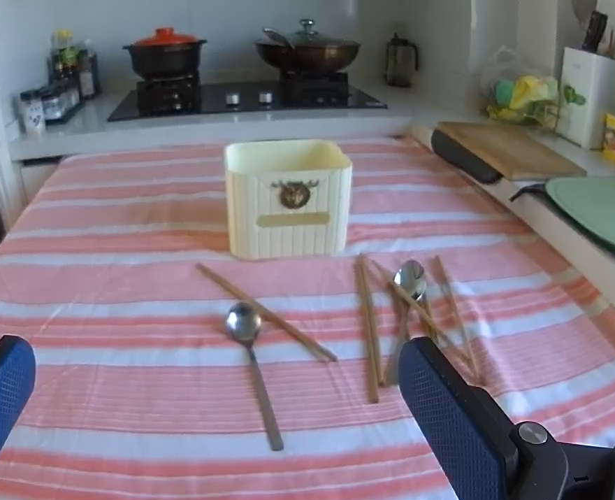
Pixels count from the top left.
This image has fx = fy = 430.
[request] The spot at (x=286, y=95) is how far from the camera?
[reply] 119.0 cm
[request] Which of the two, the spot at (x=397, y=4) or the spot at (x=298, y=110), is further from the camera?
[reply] The spot at (x=397, y=4)
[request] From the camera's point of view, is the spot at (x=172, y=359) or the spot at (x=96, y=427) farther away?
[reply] The spot at (x=172, y=359)
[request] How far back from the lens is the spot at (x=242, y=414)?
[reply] 35.6 cm
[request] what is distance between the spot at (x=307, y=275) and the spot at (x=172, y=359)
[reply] 20.9 cm
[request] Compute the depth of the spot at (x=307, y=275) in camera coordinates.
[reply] 54.7 cm
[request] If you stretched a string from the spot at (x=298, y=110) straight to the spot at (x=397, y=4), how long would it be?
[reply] 76.0 cm
